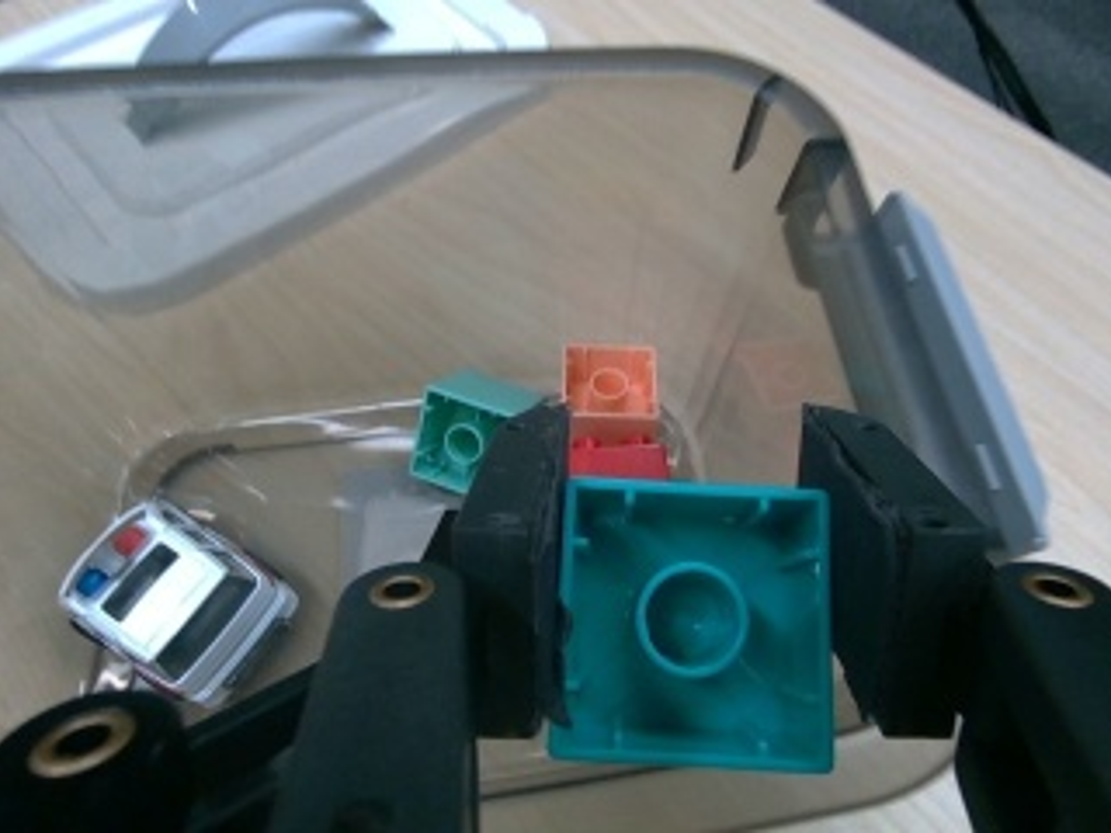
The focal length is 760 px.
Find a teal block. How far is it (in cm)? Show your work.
Position in the image: (696, 570)
Edge pixels: (689, 766), (703, 486)
Size in pixels = sqrt((703 - 689)^2 + (766 - 486)^2) = 280 px
Actual size ≈ 3.0 cm
Depth = focal length * actual size / size in pixels = 760 * 3.0 / 280 = 8.1 cm
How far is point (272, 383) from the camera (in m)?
0.276
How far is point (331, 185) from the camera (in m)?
0.316
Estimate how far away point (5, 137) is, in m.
0.169
